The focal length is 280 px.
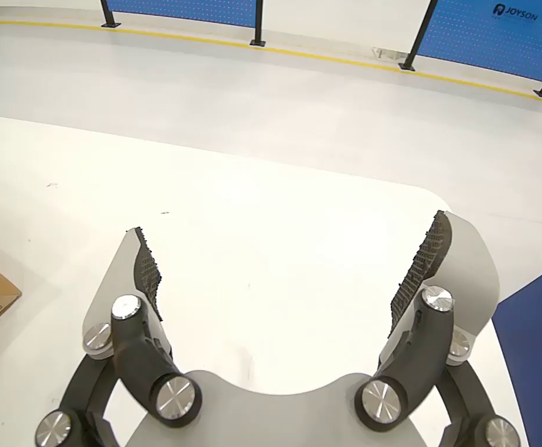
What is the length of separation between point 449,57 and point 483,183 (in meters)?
1.540

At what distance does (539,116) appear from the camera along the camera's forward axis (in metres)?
2.094

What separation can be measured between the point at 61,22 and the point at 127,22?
0.599 metres

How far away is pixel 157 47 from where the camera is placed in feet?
7.611

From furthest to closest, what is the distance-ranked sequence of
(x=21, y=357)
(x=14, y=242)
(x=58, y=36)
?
(x=58, y=36)
(x=14, y=242)
(x=21, y=357)

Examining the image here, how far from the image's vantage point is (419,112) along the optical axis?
1932 mm

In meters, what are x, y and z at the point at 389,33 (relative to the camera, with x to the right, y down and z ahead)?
(0.995, -1.624, 2.271)

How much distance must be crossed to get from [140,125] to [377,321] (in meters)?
1.688

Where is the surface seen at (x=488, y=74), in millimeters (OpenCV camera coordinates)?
(1970, -1359, 2336)

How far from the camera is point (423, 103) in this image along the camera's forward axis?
2.026m

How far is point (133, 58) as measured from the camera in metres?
2.150

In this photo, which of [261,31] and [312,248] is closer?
[312,248]

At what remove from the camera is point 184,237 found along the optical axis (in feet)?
1.220

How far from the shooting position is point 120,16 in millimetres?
2566

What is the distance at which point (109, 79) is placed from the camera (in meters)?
1.921

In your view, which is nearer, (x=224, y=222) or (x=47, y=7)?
(x=224, y=222)

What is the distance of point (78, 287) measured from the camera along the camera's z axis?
0.322 m

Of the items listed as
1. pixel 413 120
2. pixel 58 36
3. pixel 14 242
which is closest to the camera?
pixel 14 242

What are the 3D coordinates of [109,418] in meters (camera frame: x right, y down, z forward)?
(-0.140, 0.168, 0.251)

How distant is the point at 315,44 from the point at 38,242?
9.001 feet

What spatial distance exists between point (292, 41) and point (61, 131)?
99.87 inches

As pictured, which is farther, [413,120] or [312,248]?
[413,120]

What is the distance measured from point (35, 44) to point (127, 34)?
69.6 cm
